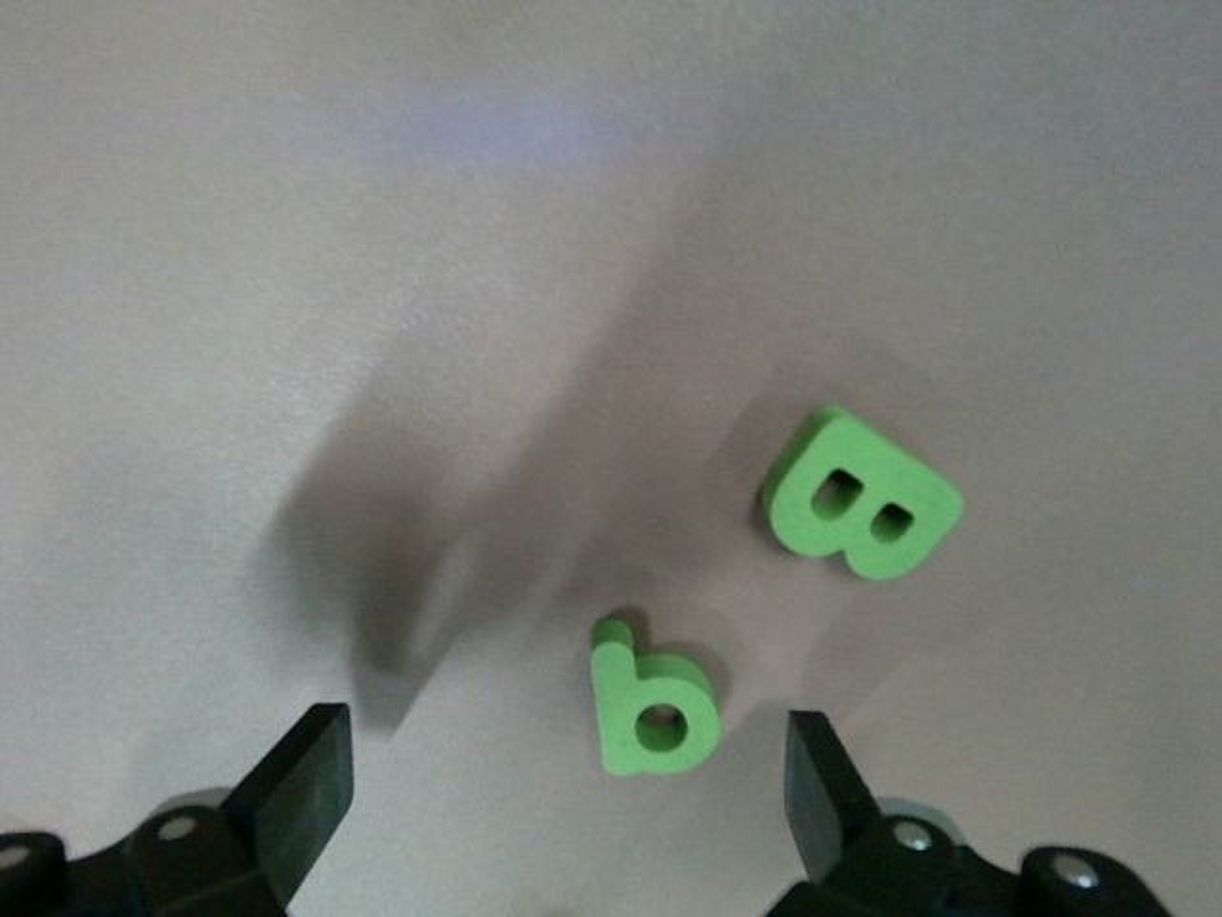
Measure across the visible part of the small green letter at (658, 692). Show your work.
Actual span: about 2.2 cm
Opposite edges: (596, 699), (710, 688)
Span in the image = sqrt((710 - 596)^2 + (699 - 688)^2) = 115 px
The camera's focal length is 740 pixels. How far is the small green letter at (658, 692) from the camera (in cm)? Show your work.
Distance from the camera = focal length * actual span / span in the image = 740 * 2.2 / 115 = 14.2 cm
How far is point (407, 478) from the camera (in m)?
0.138
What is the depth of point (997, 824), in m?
0.169
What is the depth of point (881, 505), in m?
0.133
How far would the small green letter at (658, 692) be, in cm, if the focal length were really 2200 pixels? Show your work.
Distance from the camera = focal length * actual span / span in the image = 2200 * 2.2 / 115 = 42.1 cm
